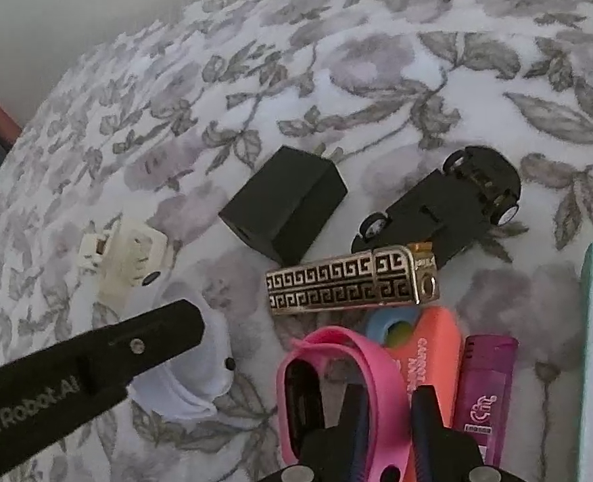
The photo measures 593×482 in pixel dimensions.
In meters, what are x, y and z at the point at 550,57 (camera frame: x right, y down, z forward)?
(0.134, -0.109, 0.185)

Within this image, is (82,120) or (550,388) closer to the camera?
(550,388)

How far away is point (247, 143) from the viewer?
0.884 feet

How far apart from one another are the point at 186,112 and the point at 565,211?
0.958 ft

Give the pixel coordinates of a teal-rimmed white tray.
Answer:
(591,352)

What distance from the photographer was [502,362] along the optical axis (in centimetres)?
13.1

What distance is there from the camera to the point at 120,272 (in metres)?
0.227

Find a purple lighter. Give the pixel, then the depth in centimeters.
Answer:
(486, 392), 12.7 centimeters

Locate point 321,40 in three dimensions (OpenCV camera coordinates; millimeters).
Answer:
(13, -154, 295)

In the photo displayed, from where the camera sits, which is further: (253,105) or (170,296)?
(253,105)

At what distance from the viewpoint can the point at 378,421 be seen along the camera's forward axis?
10.4cm

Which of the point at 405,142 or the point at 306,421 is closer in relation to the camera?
the point at 306,421

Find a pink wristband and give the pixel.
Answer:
[341, 392]

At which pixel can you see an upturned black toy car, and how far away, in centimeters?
(445,206), 15.5 centimeters

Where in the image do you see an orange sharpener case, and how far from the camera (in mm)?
(429,352), 134 mm

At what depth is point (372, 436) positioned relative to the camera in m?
0.103

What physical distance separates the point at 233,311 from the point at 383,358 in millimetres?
105

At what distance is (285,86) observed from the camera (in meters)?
0.262

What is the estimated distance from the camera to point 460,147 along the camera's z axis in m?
0.194

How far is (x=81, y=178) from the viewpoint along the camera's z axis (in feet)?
1.248

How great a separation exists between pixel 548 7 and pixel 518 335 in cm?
23.8

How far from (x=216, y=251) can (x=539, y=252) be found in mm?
167
